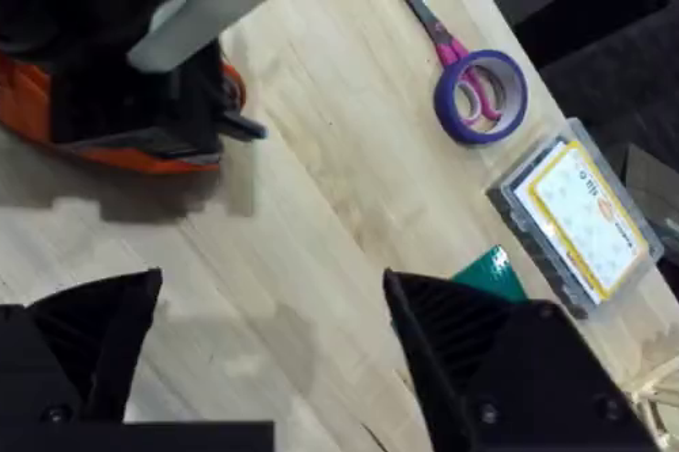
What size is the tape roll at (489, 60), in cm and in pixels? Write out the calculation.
True size ~ 9.6 cm
Edge pixels: (481, 50), (481, 143)
Apparent size = 143 - 50 = 93 px
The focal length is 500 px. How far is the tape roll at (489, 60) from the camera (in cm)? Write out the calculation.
Depth = focal length * true size / apparent size = 500 * 9.6 / 93 = 51.6 cm
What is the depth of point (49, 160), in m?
0.42
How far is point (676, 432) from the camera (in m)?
0.58
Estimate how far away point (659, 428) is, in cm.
58.8
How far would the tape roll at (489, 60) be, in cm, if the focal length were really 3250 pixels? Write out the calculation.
Depth = focal length * true size / apparent size = 3250 * 9.6 / 93 = 335.5 cm
